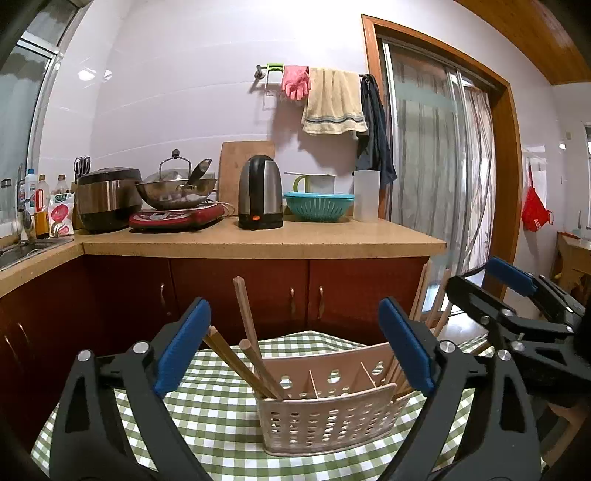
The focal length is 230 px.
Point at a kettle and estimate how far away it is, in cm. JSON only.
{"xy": [259, 187], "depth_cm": 66.0}
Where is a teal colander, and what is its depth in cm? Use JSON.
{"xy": [318, 207], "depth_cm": 83.2}
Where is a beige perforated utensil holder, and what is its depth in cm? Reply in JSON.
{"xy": [335, 408], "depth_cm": 17.0}
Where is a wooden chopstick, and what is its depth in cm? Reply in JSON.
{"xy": [280, 389], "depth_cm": 15.2}
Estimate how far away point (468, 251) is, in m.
1.514
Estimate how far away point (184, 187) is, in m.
0.656
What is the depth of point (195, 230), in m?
0.675
